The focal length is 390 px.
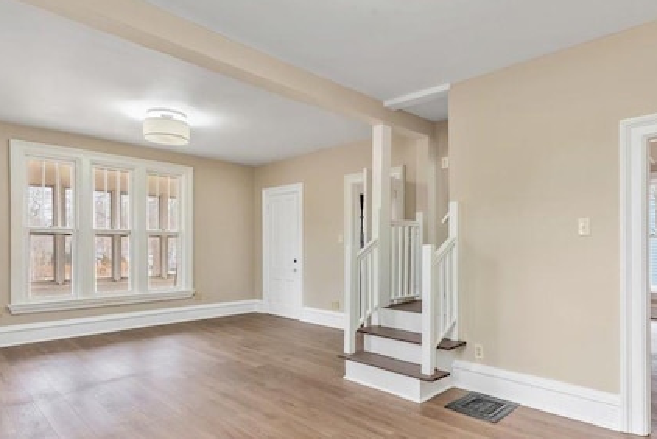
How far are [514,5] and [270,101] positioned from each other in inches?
97.0

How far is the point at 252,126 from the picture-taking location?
5.09 metres

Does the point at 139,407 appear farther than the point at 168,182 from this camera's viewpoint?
No

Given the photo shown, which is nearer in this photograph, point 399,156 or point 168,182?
point 399,156

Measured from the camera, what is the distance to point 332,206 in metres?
6.12

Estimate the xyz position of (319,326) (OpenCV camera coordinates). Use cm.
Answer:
(-12, 170, 604)

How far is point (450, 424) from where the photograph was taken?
8.55ft

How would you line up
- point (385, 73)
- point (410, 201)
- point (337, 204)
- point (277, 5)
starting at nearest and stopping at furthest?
point (277, 5) < point (385, 73) < point (410, 201) < point (337, 204)

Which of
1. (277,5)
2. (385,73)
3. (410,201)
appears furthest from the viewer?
(410,201)

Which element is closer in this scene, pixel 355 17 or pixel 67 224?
pixel 355 17

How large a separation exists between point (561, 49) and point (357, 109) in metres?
1.74

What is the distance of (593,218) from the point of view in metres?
2.72

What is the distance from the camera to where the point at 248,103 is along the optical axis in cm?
427

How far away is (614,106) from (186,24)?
2960mm

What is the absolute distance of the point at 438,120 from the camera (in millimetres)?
4766

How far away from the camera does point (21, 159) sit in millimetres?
5125

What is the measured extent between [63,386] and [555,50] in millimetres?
4914

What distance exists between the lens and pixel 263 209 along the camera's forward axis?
7.33m

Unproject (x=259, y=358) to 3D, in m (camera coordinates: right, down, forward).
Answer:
(-0.76, 1.56, 4.25)

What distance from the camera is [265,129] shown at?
17.1ft

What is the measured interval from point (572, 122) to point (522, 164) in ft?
1.44

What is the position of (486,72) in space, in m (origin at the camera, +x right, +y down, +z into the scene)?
(1.36, -1.24, 3.39)

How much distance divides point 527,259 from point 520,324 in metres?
0.53
